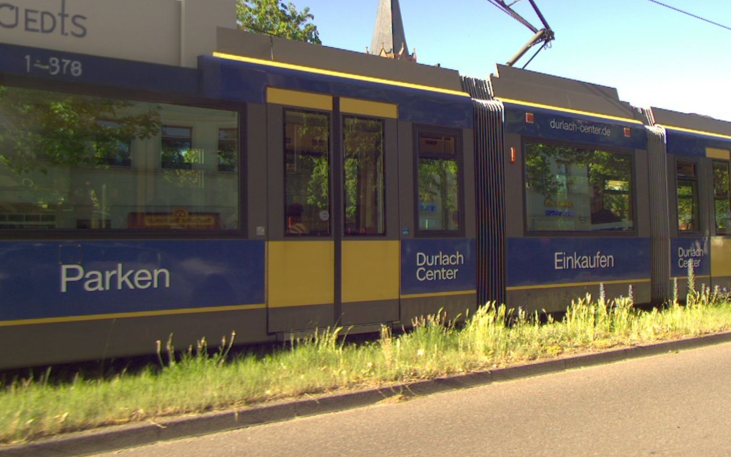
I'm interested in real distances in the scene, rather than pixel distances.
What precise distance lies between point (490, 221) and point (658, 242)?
3432mm

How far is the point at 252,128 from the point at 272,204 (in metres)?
2.54

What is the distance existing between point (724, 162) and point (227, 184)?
29.3ft

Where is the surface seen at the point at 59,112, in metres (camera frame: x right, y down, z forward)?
(-3.57, -1.31, 6.59)

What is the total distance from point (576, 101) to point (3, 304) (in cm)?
731

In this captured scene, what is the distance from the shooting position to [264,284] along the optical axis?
5510 millimetres

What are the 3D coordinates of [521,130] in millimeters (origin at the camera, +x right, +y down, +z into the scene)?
(2011, -1217, 7141)

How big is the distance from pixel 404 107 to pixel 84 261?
3.59 meters

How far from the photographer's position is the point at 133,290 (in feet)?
16.1

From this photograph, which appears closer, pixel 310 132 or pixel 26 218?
pixel 26 218

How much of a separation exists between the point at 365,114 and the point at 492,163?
1.91 m

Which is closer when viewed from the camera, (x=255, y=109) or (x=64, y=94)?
(x=64, y=94)

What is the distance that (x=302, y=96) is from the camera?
575 cm

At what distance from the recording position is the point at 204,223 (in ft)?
16.7

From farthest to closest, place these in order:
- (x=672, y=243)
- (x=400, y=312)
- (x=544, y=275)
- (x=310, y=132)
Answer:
(x=672, y=243) > (x=310, y=132) > (x=544, y=275) > (x=400, y=312)

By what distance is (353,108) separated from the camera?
238 inches

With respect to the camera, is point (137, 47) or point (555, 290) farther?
point (555, 290)

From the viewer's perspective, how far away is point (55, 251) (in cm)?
462

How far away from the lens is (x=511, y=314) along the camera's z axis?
720 centimetres

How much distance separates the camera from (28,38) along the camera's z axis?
458cm

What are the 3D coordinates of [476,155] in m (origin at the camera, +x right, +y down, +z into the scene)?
(1.37, -0.87, 6.88)

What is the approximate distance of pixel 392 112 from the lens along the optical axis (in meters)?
6.26

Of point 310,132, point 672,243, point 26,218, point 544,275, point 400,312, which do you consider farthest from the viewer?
point 672,243
